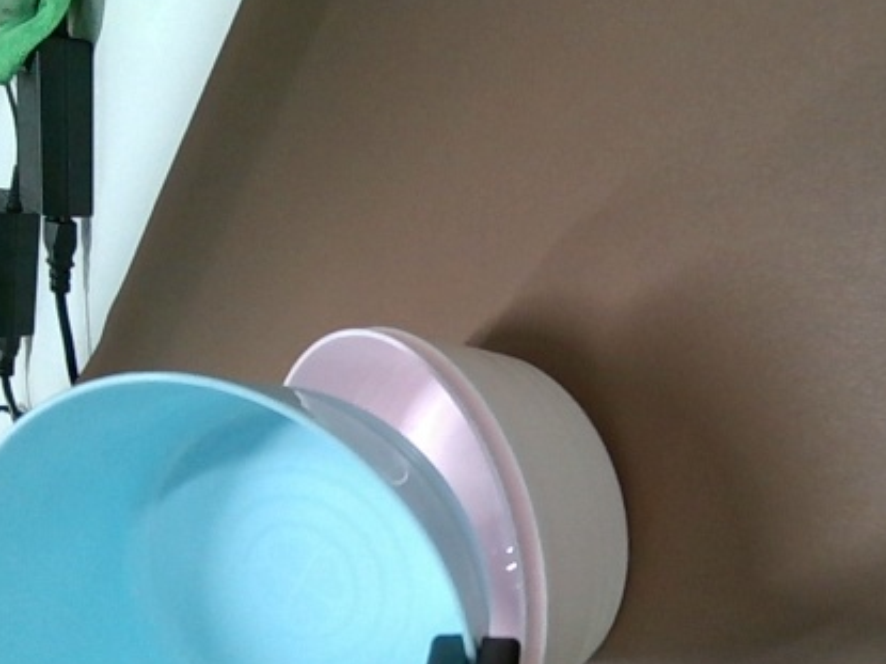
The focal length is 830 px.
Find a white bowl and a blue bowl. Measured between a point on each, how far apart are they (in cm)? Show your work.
White bowl: pixel (517, 449), depth ≈ 19.1 cm
Blue bowl: pixel (199, 566), depth ≈ 20.3 cm
Gap in the image plane ≈ 8.4 cm
Depth gap = 20.3 − 19.1 = 1.2 cm
Distance = √(gap in the image plane² + depth gap²) = √(8.4² + 1.2²) = 8.5 cm
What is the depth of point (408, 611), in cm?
19.5
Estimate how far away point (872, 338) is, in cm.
17.5
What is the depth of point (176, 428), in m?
0.188
